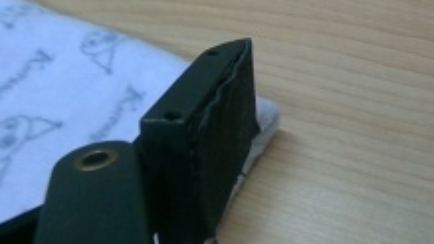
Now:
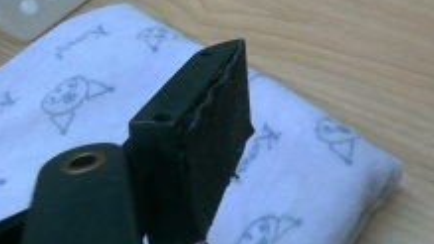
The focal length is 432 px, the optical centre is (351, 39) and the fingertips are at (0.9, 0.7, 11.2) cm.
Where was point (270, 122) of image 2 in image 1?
[134, 82]
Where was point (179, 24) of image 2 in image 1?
[54, 2]
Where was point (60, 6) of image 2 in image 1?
out of view
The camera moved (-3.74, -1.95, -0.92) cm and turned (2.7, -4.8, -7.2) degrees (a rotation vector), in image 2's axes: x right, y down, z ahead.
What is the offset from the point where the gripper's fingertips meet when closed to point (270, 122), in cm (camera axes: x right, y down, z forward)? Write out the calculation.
In image 1: (134, 82)
Lens distortion: small
With the camera's turn undone = (134, 82) rotated by (-2.7, 4.8, 7.2) degrees = (172, 76)
Parallax in x = 172 - 270 = -98 px
Pixels from centre = 172 - 351 = -179 px
Depth = (focal length * move right - pixels from centre * move ahead) / parallax = (432 * (-3.74) - (-179) * (-0.92)) / (-98) = (-1615.68 - 164.68) / (-98) = -1780.36 / (-98) = 18.2 cm
Right of the camera = (x - centre x) * depth / focal length = (270 - 351) * 18.2 / 432 = -3.4 cm
Down from the camera = (y - centre y) * depth / focal length = (122 - 39) * 18.2 / 432 = 3.5 cm
From the fingertips = (right, down, depth) - fingertips = (-3.4, 3.5, 18.2) - (0.9, 0.7, 11.2) = (-4.3, 2.8, 7.0) cm
Is that point where the fingertips would close? no
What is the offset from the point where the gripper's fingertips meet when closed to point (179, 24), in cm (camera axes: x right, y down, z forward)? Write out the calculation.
In image 1: (54, 2)
Lens distortion: small
With the camera's turn undone = (54, 2) rotated by (-2.7, 4.8, 7.2) degrees = (111, -9)
Parallax in x = 111 - 179 = -68 px
Pixels from centre = 111 - 351 = -240 px
Depth = (focal length * move right - pixels from centre * move ahead) / parallax = (432 * (-3.74) - (-240) * (-0.92)) / (-68) = (-1615.68 - 220.8) / (-68) = -1836.48 / (-68) = 27.0 cm
Right of the camera = (x - centre x) * depth / focal length = (179 - 351) * 27.0 / 432 = -10.8 cm
Down from the camera = (y - centre y) * depth / focal length = (24 - 39) * 27.0 / 432 = -0.9 cm
From the fingertips = (right, down, depth) - fingertips = (-10.8, -0.9, 27.0) - (0.9, 0.7, 11.2) = (-11.7, -1.6, 15.8) cm
Is that point where the fingertips would close? no
